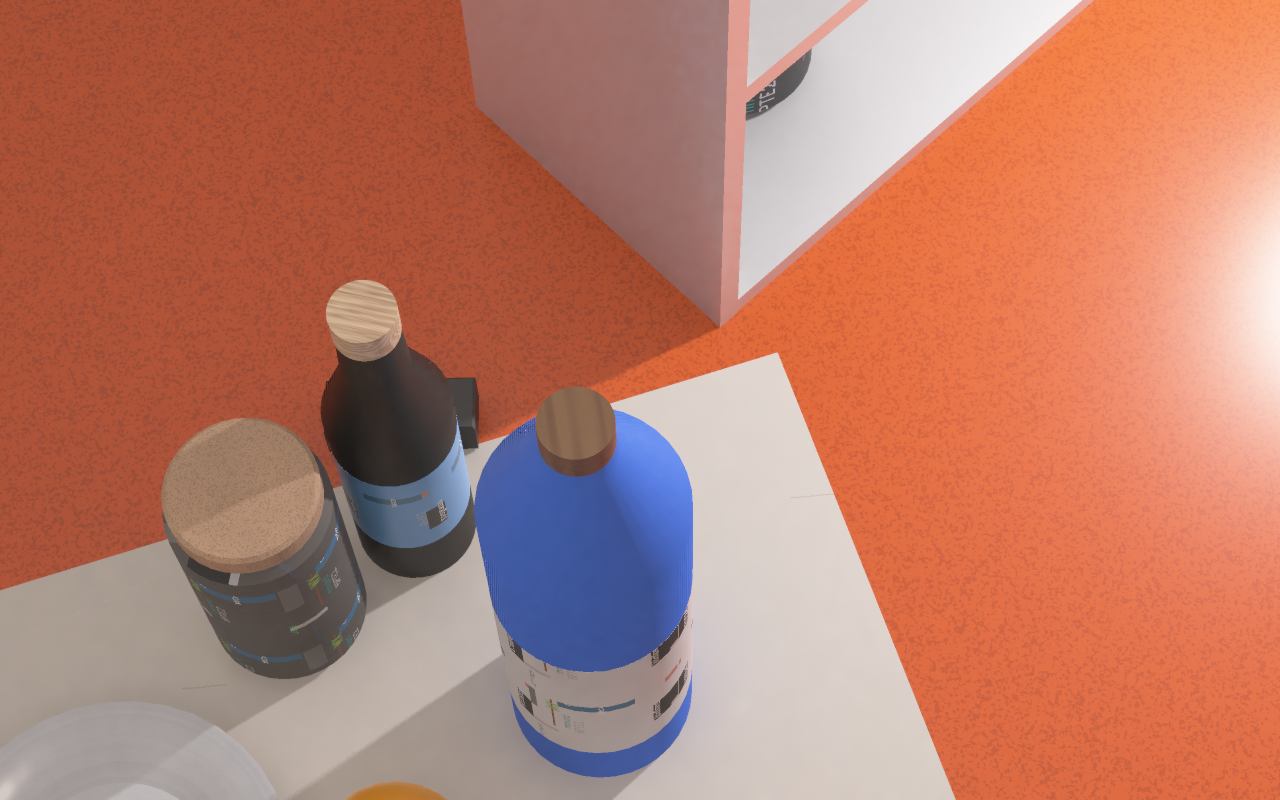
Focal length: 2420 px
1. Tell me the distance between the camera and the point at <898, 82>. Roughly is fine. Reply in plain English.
Somewhere near 1.32m.
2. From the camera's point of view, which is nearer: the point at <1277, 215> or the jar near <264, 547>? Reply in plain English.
The jar near <264, 547>, I think.
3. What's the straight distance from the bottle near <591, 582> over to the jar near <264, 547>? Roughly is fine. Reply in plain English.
I'd say 0.18m.
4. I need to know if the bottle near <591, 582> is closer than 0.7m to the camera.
No.
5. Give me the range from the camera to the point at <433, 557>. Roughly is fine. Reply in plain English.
The depth is 1.19m.
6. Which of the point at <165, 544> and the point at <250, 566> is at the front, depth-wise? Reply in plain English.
I'd say the point at <250, 566>.
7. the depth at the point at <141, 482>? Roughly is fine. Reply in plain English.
Approximately 1.24m.
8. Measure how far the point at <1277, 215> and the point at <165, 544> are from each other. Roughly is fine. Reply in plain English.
About 0.61m, straight-line.
